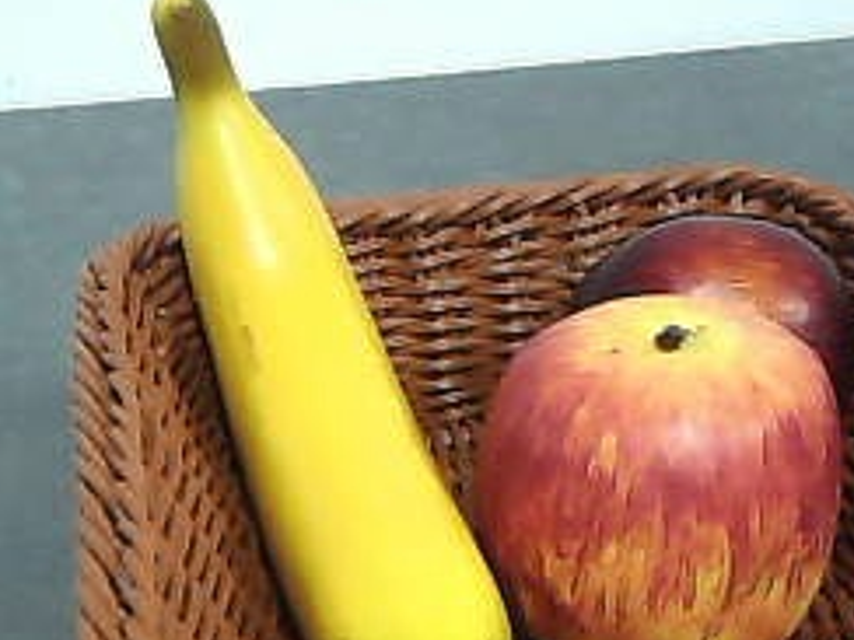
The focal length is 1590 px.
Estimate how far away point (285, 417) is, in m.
0.330
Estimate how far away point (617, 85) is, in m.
0.690
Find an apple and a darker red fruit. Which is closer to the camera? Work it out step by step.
Apple: at (659, 491), depth ≈ 28.9 cm
Darker red fruit: at (719, 257), depth ≈ 34.5 cm
Depths: 28.9 < 34.5
Closer: apple
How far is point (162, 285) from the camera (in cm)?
38.6
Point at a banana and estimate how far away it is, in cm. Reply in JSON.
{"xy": [327, 410], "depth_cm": 32.6}
